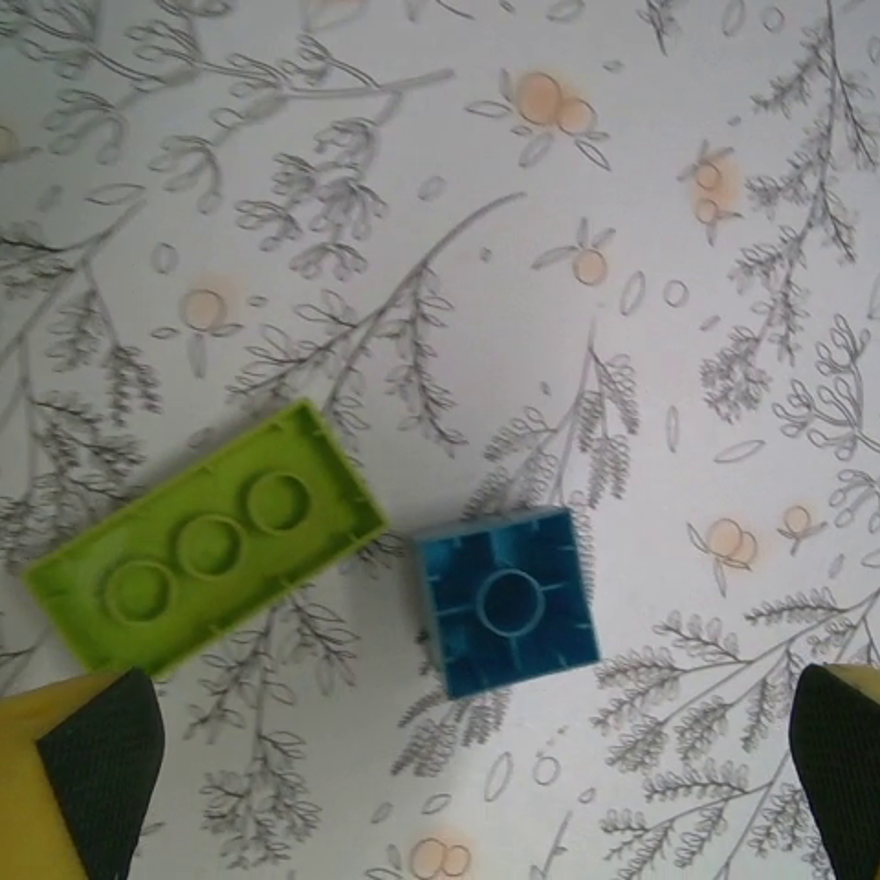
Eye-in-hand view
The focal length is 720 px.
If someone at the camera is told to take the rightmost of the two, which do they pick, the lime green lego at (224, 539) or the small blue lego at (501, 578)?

The small blue lego

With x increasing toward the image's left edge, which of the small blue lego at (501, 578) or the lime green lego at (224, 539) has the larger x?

The lime green lego

